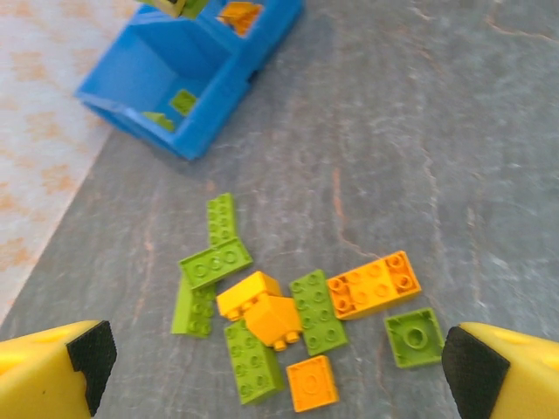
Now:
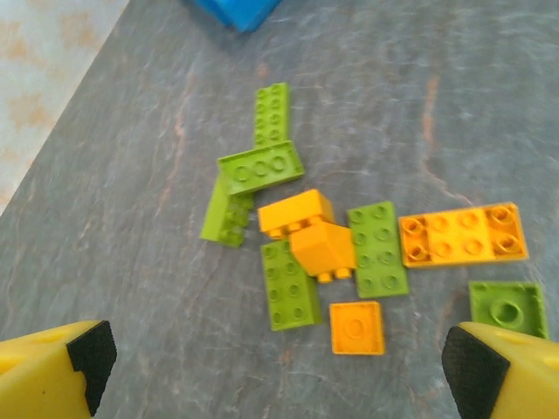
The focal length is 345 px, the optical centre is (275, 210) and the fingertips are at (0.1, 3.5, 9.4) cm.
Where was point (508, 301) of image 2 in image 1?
[414, 327]
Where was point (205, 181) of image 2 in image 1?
[174, 284]
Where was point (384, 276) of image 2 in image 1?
[325, 331]
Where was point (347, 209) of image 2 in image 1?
[289, 282]
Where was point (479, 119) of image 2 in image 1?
[372, 194]
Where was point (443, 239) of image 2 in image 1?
[359, 290]
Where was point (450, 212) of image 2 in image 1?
[360, 267]
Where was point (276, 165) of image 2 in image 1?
[228, 258]
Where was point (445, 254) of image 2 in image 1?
[364, 301]
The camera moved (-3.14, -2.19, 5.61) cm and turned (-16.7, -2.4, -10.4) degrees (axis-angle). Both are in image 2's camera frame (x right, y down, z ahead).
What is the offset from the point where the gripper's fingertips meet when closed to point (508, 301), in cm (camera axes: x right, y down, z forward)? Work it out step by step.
Match in image 1: (414, 327)
Lens distortion: small
Corrected for the turn = (414, 327) rotated by (16.7, 2.4, 10.4) degrees = (408, 247)
Parallax in x = 408 - 508 = -100 px
Pixels from centre = 408 - 275 = 133 px
Depth = (focal length × move right - pixels from centre × move ahead) / parallax = (345 × (-3.14) - 133 × 5.61) / (-100) = (-1083.3 - 746.13) / (-100) = -1829.43 / (-100) = 18.3 cm
Right of the camera ≈ 12.6 cm
Down from the camera ≈ 4.9 cm
Offset = (right, down, depth) - fingertips = (12.6, 4.9, 18.3) - (0.1, 3.5, 9.4) = (12.5, 1.4, 8.9) cm
Would closing now pinch that exact spot? no
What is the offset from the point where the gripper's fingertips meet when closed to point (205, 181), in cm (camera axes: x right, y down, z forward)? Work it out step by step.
Match in image 1: (174, 284)
Lens distortion: small
Corrected for the turn = (174, 284) rotated by (16.7, 2.4, 10.4) degrees = (188, 165)
Parallax in x = 188 - 205 = -17 px
Pixels from centre = 188 - 275 = -87 px
Depth = (focal length × move right - pixels from centre × move ahead) / parallax = (345 × (-3.14) - (-87) × 5.61) / (-17) = (-1083.3 - (-488.07)) / (-17) = -595.23 / (-17) = 35.0 cm
Right of the camera = (x - centre x) × depth / focal length = (205 - 275) × 35.0 / 345 = -7.1 cm
Down from the camera = (y - centre y) × depth / focal length = (181 - 210) × 35.0 / 345 = -2.9 cm
Offset = (right, down, depth) - fingertips = (-7.1, -2.9, 35.0) - (0.1, 3.5, 9.4) = (-7.2, -6.4, 25.6) cm
Would closing now pinch that exact spot? no
